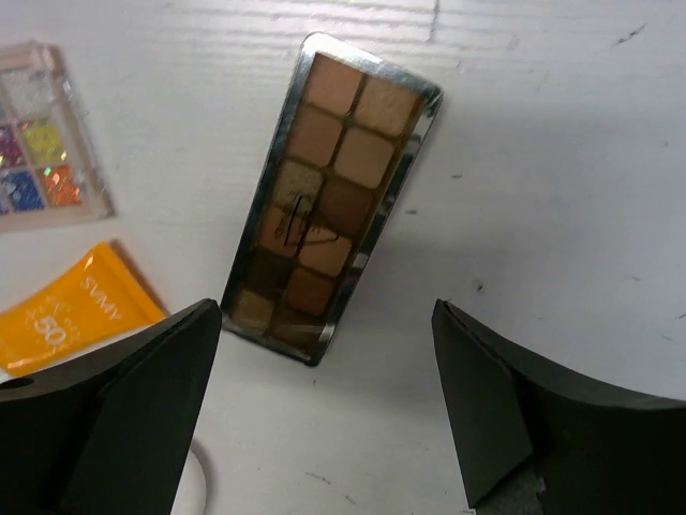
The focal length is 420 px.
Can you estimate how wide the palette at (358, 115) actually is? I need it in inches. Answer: 2.0 in
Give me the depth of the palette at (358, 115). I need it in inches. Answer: 6.0 in
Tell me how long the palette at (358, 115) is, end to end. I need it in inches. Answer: 5.1 in
